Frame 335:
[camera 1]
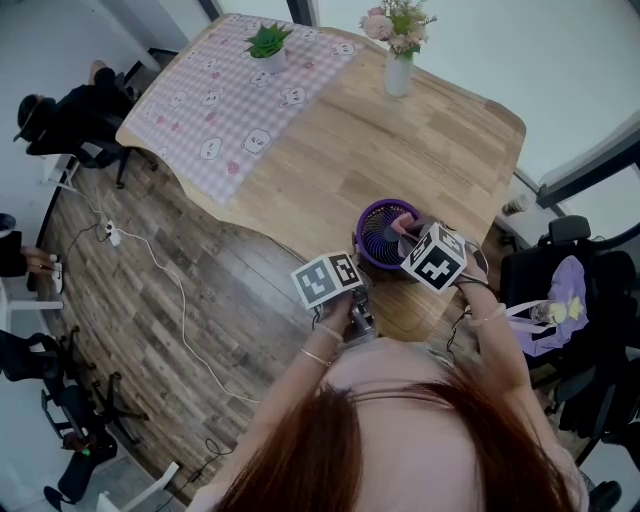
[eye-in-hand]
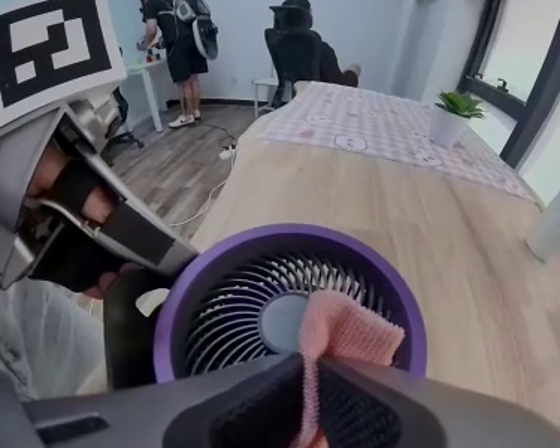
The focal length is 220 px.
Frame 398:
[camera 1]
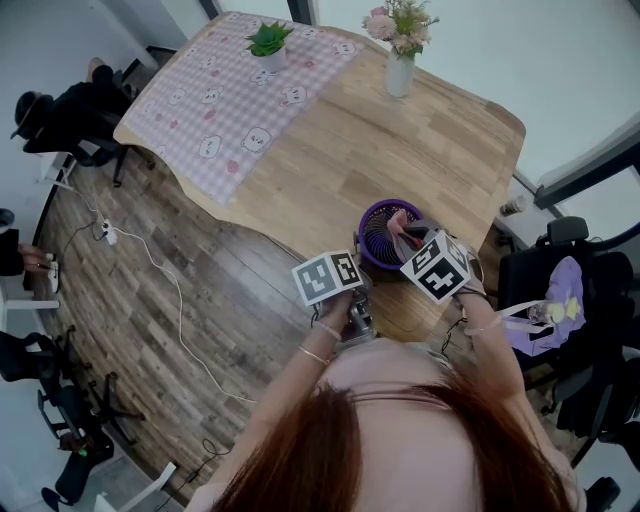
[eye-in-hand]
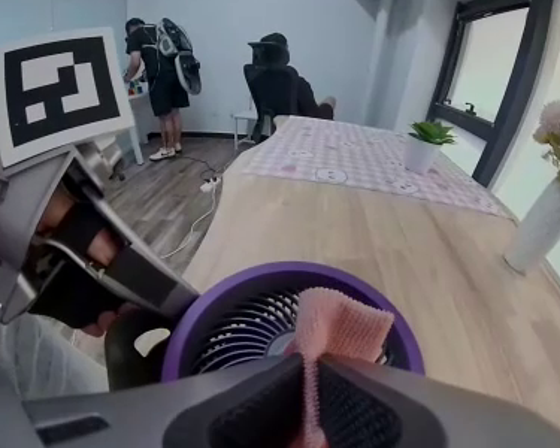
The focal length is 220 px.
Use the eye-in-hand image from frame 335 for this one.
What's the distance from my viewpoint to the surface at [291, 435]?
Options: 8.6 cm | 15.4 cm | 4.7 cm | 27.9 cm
8.6 cm
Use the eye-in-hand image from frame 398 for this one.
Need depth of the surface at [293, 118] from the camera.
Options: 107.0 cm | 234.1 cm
107.0 cm
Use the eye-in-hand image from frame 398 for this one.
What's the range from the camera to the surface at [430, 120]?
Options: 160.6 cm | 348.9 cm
160.6 cm
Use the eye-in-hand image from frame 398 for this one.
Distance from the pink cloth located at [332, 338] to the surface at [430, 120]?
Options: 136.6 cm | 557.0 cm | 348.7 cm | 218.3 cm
218.3 cm
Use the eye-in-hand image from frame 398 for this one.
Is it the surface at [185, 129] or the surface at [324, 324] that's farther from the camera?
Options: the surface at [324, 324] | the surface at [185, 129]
the surface at [185, 129]
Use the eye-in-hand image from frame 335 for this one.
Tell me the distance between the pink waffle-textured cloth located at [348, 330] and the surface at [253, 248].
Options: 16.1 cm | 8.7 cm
8.7 cm
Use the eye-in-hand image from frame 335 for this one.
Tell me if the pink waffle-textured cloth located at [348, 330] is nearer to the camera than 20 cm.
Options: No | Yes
Yes
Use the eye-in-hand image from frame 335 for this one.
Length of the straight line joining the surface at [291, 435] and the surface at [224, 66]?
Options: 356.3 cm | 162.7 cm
356.3 cm
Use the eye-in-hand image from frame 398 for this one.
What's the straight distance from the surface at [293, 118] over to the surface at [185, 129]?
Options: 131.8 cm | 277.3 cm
277.3 cm
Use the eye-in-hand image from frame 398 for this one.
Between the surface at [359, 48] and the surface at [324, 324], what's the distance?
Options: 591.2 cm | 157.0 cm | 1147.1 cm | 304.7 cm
304.7 cm
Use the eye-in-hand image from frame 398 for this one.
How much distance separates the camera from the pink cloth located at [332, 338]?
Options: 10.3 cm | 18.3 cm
10.3 cm
